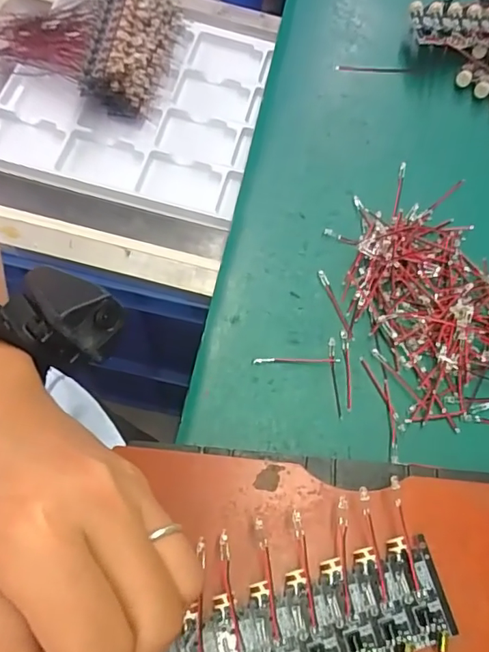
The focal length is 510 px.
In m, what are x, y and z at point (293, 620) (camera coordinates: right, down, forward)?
(0.021, 0.123, 0.207)

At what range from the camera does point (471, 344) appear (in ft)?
0.977

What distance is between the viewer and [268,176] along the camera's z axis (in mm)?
358

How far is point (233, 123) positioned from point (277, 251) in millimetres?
342

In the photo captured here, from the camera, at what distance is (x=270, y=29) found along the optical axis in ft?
2.198

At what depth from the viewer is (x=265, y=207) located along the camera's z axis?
1.139 ft

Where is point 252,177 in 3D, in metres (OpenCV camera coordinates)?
(0.006, -0.102, 0.361)

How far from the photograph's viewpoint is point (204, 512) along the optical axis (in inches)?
8.96

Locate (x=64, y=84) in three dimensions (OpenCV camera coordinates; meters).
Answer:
(-0.204, -0.273, 0.607)

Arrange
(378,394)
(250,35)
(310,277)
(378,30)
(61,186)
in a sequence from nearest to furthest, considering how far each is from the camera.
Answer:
(378,394)
(310,277)
(378,30)
(61,186)
(250,35)

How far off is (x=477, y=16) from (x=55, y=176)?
421 millimetres

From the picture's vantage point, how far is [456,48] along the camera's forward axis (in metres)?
0.378

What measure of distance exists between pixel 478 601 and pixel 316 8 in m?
0.424

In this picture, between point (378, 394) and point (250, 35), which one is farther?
point (250, 35)

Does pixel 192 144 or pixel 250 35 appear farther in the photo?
pixel 250 35

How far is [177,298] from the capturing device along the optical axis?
53.1 cm

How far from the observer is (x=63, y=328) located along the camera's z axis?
0.228m

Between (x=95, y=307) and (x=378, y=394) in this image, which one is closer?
(x=95, y=307)

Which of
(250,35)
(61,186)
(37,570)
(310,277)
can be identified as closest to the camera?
(37,570)

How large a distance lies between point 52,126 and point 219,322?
0.411 meters

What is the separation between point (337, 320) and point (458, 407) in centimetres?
8.5

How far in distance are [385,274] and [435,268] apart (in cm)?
3.2

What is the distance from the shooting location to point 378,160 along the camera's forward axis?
0.357 m
